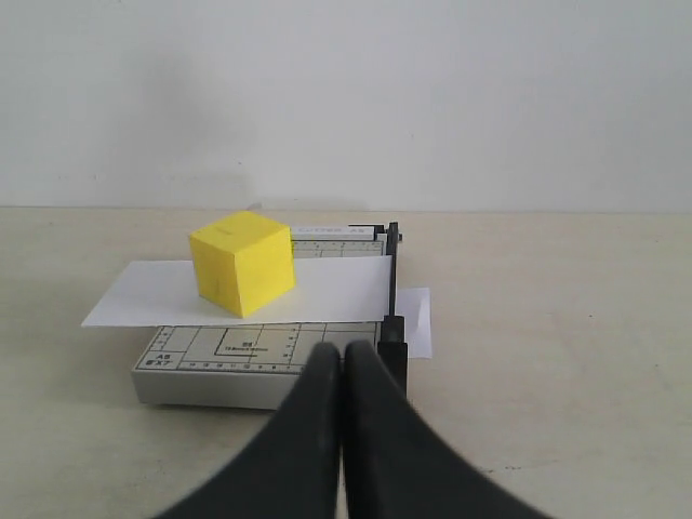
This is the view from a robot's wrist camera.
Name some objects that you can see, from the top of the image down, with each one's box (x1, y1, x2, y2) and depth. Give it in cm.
yellow cube: [189, 211, 295, 318], 41.6 cm
gray electronic device: [132, 224, 400, 410], 38.2 cm
white paper sheet: [82, 256, 390, 327], 47.9 cm
white paper sheet: [396, 288, 432, 358], 50.3 cm

